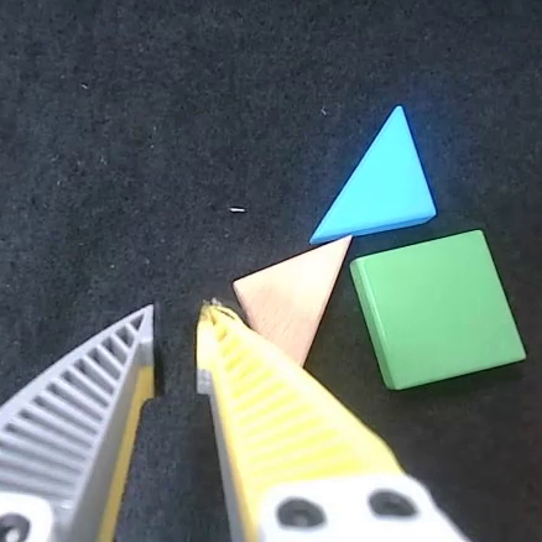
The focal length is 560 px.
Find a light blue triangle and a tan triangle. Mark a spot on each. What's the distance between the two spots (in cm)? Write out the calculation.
Light blue triangle: at (379, 187), depth ≈ 15.1 cm
Tan triangle: at (292, 301), depth ≈ 14.5 cm
Gap across the image ≈ 3.8 cm
Depth gap = 15.1 − 14.5 = 0.6 cm
Total distance = √(gap across the image² + depth gap²) = √(3.8² + 0.6²) = 3.8 cm
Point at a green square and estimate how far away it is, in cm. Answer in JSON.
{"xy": [437, 307], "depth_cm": 14.2}
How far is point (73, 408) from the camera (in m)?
0.098
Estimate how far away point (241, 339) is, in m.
0.116
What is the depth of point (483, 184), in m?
0.158
